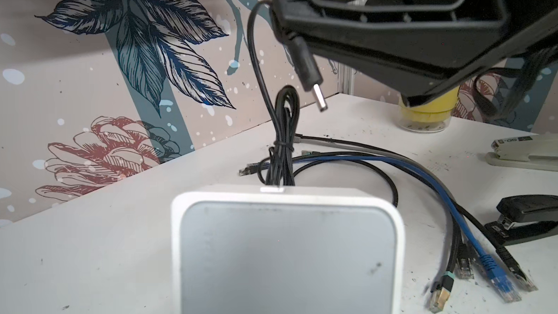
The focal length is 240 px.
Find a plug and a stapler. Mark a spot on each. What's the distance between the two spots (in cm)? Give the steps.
Plug: at (307, 70), depth: about 9.0 cm
Stapler: at (535, 217), depth: about 25.9 cm
Offset across the image: about 27.7 cm
Depth offset = 25.9 - 9.0 = 16.9 cm
Straight-line distance = sqrt(offset across the image^2 + depth offset^2) = sqrt(27.7^2 + 16.9^2) = 32.4 cm
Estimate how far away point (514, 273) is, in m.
0.243
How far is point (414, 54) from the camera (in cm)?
9.4
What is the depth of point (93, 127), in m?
0.477
